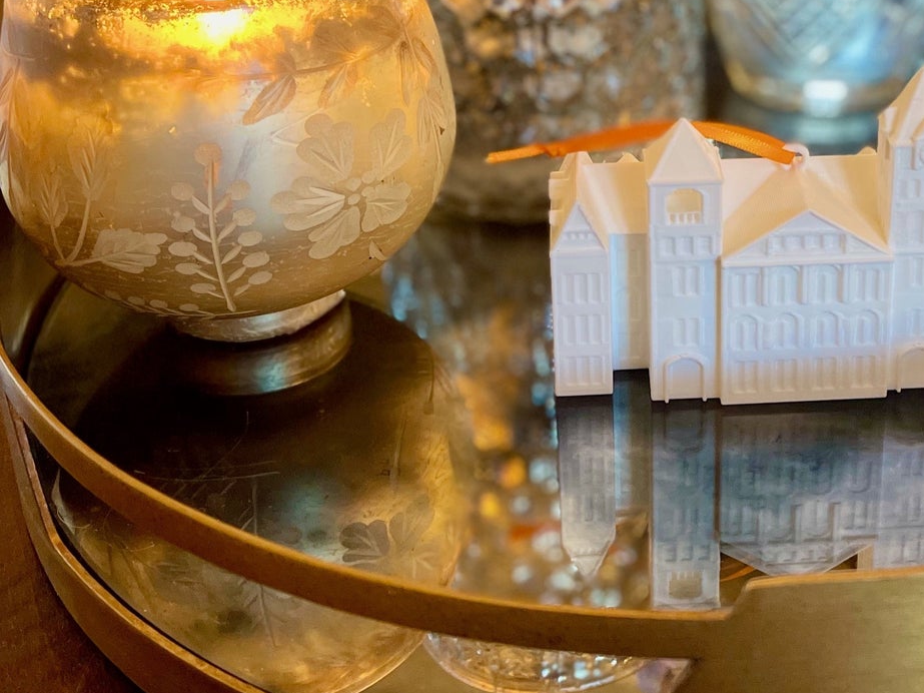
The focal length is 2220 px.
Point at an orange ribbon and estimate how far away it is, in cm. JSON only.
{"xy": [647, 136], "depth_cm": 51.6}
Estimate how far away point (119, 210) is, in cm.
45.2
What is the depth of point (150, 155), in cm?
44.9
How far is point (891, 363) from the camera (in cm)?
47.7
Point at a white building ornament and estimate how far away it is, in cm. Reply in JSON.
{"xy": [800, 263], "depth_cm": 46.2}
